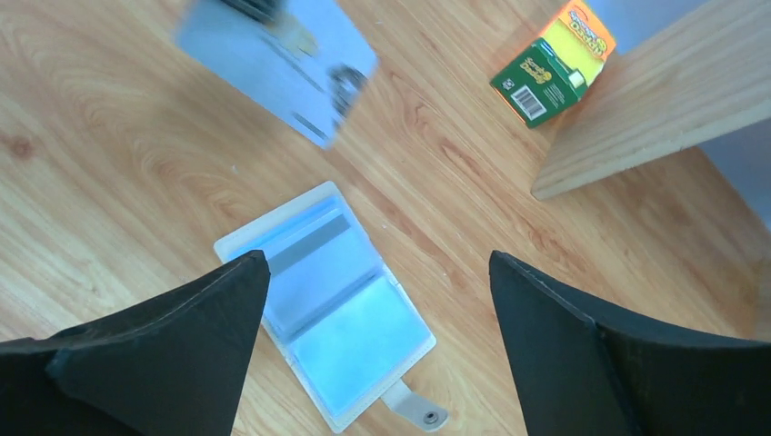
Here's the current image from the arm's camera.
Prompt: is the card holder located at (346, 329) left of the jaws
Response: yes

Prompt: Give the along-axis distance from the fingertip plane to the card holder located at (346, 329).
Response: 3.8 cm

